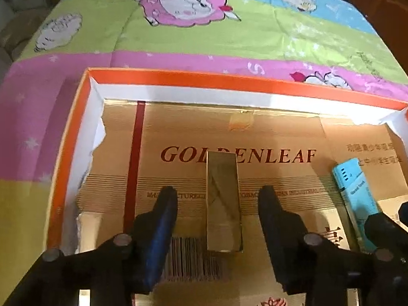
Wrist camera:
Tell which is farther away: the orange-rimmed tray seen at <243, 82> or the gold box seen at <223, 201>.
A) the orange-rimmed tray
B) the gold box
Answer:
A
